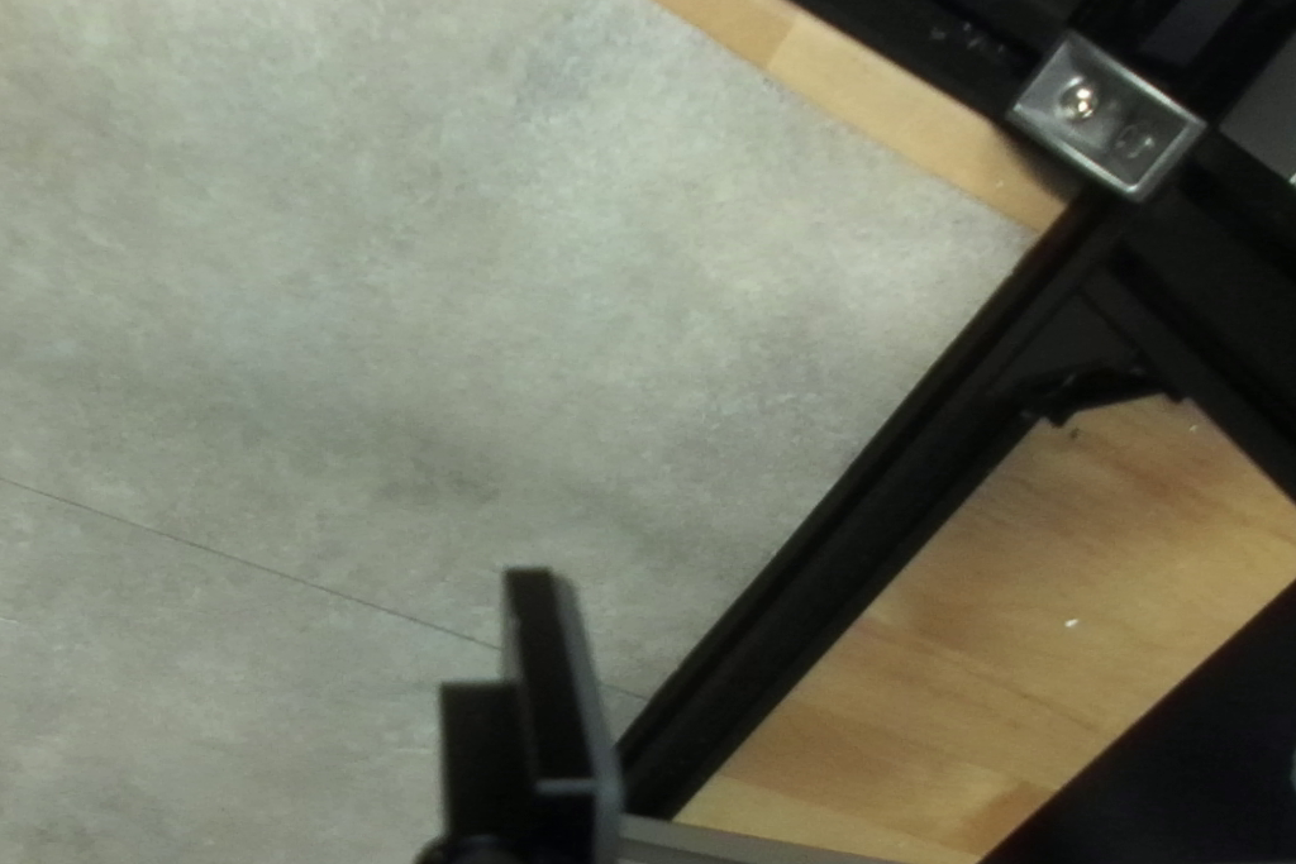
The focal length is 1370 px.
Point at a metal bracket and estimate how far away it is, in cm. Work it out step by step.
Pixel: (1106, 115)
Endpoints: (1037, 73), (1173, 168)
Apparent size = √((1173 - 1037)² + (168 - 73)²) = 166 px
Actual size ≈ 3.5 cm
Depth = focal length × actual size / apparent size = 1370 × 3.5 / 166 = 28.9 cm
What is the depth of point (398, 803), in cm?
42.2
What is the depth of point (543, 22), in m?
0.277
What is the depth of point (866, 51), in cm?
28.8
